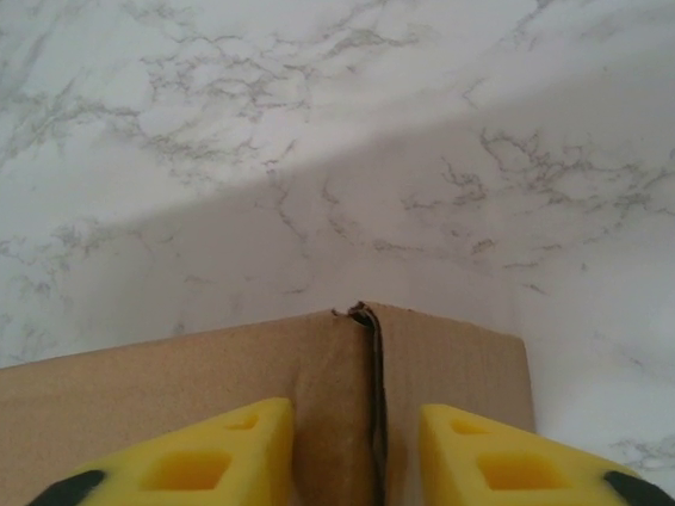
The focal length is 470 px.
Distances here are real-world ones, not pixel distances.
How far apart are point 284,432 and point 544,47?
24.0 cm

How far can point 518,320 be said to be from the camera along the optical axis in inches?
8.90

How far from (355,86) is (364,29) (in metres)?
0.04

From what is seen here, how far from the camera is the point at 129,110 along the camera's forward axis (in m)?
0.42

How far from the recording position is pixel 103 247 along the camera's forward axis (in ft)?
1.34

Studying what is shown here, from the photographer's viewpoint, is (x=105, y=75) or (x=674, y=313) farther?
(x=105, y=75)

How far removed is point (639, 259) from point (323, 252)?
6.60 inches

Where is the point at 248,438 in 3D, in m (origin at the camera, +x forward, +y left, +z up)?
(0.074, 0.014, -0.029)

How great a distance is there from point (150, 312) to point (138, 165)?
128 millimetres

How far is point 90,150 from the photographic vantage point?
443 millimetres

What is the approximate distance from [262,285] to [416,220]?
11.3cm

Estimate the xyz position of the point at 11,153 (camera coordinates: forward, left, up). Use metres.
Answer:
(0.522, 0.358, 0.110)

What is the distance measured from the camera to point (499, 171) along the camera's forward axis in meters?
0.24

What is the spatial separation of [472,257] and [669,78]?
122 millimetres

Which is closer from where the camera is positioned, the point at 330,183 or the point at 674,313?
the point at 674,313

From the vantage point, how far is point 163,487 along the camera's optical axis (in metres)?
0.07

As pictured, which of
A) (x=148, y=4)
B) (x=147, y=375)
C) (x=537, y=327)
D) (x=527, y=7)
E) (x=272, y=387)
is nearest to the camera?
(x=272, y=387)

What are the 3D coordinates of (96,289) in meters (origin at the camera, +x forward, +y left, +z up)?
(0.403, 0.204, -0.031)

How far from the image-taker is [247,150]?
338 mm

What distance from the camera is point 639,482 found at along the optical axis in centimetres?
6.0

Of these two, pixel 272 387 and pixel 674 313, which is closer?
pixel 272 387

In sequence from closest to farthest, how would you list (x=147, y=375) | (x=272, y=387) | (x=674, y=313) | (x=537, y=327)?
1. (x=272, y=387)
2. (x=147, y=375)
3. (x=674, y=313)
4. (x=537, y=327)

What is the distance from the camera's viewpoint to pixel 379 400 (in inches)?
3.64
